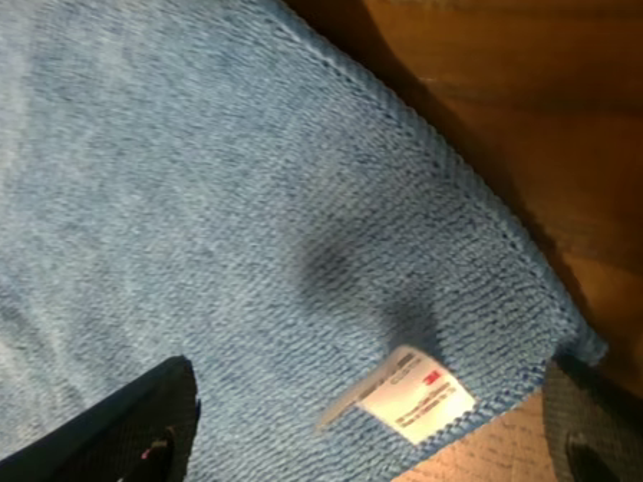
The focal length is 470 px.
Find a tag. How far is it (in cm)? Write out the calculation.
Location: (411, 393)
Endpoints: (367, 377), (421, 440)
Size in pixels = sqrt((421 - 367)^2 + (440 - 377)^2) = 83 px
Physical size ≈ 2.0 cm
Distance = focal length * physical size / size in pixels = 470 * 2.0 / 83 = 11.3 cm
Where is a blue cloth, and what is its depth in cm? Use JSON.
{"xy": [190, 197], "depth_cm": 12.7}
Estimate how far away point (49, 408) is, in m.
0.18
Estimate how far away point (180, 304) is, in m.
0.14
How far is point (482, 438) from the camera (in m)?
0.11
